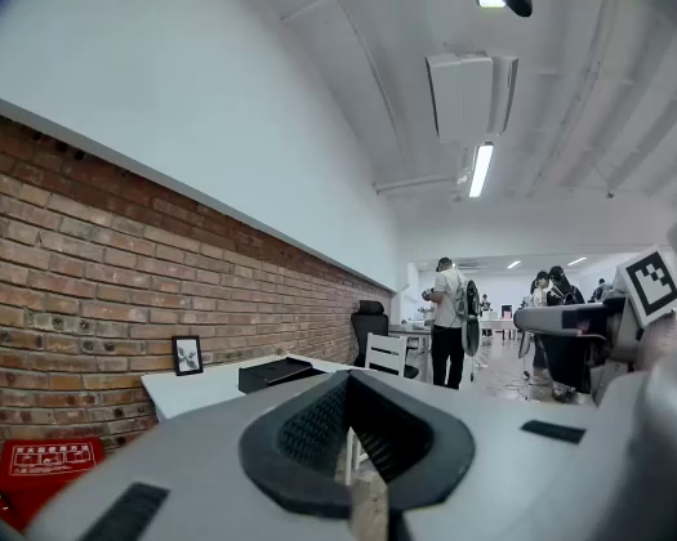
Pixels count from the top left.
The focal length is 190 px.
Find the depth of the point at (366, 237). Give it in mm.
2195mm

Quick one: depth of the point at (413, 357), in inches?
119.1in

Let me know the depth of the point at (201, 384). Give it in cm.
53.8cm

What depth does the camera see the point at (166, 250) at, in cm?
60.0cm

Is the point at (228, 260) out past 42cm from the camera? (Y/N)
Y

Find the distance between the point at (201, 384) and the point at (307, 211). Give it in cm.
105.5cm

